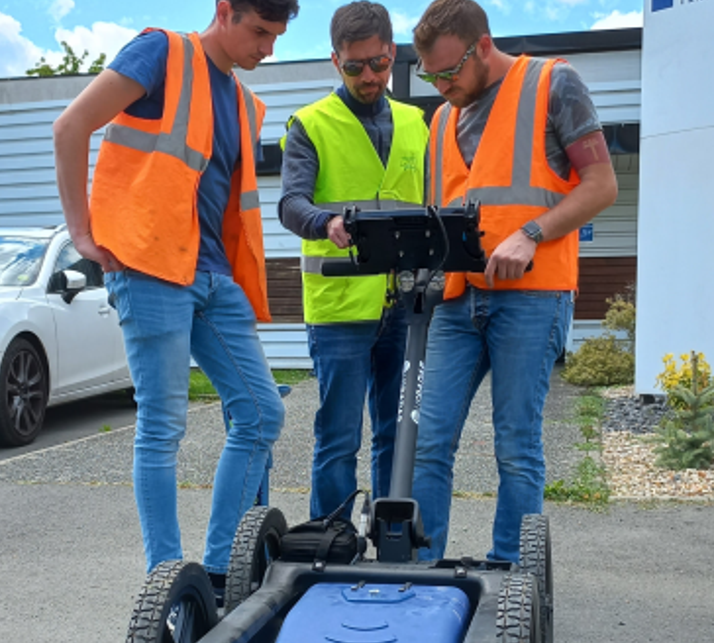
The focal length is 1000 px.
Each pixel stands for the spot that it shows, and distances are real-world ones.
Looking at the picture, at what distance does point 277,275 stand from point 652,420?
645 centimetres

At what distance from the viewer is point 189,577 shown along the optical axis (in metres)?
2.38

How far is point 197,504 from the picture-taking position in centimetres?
546

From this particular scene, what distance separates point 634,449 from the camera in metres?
6.63

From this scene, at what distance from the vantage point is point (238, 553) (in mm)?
2731

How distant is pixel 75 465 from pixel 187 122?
12.4 ft

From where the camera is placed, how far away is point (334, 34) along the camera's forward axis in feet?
11.2

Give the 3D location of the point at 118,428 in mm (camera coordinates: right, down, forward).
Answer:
(-1914, 857, 8040)

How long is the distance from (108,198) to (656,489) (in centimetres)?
363

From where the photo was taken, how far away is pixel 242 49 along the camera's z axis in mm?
3288

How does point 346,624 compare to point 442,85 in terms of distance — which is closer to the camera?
point 346,624

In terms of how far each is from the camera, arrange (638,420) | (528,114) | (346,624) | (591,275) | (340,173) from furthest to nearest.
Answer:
(591,275), (638,420), (340,173), (528,114), (346,624)

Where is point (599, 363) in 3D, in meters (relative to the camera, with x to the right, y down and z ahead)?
(2.57, 0.45, 10.61)

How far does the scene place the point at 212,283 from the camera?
3.34 meters

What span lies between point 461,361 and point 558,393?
7071 millimetres

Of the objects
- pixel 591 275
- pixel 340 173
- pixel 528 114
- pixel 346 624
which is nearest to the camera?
pixel 346 624

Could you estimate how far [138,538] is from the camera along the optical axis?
467cm

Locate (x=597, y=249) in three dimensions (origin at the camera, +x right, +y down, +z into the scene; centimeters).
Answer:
(318, -95, 1324)

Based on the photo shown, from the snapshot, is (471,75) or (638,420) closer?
(471,75)

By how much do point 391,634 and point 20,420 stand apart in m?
5.66

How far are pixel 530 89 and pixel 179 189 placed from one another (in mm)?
1152

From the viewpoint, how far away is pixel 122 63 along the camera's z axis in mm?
3087

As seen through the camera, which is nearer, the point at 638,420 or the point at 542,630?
the point at 542,630
